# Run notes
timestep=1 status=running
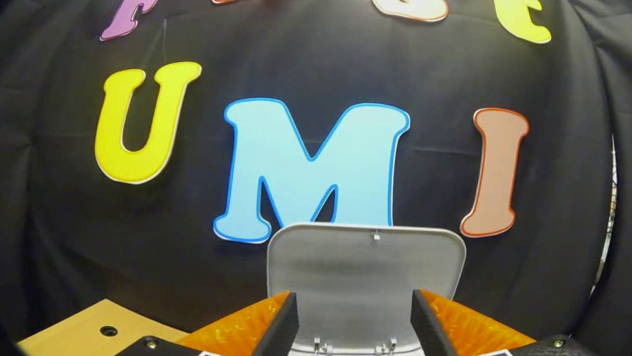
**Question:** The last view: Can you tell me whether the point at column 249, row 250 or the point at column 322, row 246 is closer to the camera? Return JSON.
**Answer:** {"answer": "point at column 322, row 246"}

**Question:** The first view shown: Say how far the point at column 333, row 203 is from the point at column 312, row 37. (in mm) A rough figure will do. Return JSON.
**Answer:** {"answer_mm": 374}

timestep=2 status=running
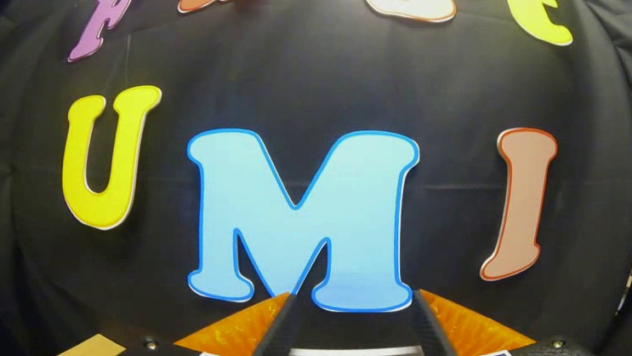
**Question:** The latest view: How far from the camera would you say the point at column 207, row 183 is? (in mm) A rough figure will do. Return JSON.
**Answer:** {"answer_mm": 385}

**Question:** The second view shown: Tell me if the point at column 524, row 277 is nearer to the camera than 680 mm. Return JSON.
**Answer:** {"answer": true}

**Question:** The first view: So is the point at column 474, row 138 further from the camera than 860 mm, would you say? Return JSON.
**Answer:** {"answer": false}

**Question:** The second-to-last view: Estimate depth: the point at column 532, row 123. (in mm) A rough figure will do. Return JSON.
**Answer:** {"answer_mm": 445}

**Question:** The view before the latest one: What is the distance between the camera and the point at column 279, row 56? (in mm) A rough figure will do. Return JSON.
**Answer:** {"answer_mm": 488}

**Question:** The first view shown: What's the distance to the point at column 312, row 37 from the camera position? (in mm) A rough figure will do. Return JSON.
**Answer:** {"answer_mm": 484}

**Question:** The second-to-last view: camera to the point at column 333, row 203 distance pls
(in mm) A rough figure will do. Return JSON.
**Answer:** {"answer_mm": 463}

